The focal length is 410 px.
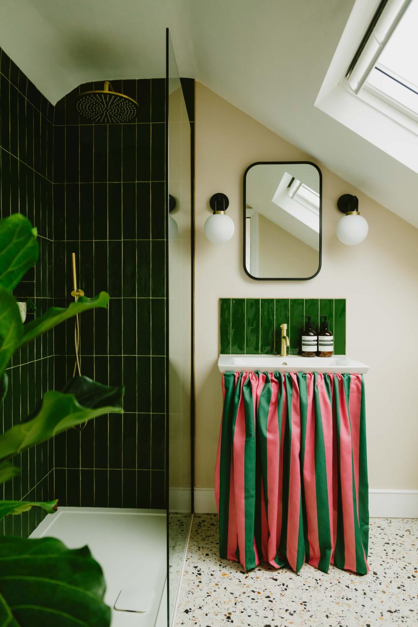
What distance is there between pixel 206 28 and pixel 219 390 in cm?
185

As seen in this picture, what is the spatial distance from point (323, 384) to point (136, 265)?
4.08 ft

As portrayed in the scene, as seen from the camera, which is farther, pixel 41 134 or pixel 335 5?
pixel 41 134

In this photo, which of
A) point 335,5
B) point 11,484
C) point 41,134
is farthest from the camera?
point 41,134

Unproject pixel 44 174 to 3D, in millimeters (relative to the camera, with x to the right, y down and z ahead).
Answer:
(-921, -776, 2271)

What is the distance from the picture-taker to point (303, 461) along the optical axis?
1.90m

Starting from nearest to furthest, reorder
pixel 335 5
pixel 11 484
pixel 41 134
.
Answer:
pixel 335 5 < pixel 11 484 < pixel 41 134

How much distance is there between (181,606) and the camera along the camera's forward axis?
1669 mm

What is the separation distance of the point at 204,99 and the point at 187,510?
7.67 feet

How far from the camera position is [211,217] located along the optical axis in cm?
224

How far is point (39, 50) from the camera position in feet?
6.53

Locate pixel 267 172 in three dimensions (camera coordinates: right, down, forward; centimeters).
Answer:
(34, -82, 237)

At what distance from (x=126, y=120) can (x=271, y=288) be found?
48.9 inches

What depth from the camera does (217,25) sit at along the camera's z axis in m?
1.74

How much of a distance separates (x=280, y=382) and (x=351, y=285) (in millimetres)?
835

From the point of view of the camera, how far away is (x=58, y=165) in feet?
7.86

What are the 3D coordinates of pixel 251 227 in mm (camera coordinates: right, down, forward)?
(248, -501, 2369)

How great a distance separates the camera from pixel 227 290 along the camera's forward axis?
94.8 inches

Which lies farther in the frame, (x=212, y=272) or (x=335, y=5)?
(x=212, y=272)

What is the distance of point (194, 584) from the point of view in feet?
5.90

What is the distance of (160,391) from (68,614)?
6.63 ft

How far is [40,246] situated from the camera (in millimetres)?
2186

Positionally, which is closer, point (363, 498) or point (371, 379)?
point (363, 498)
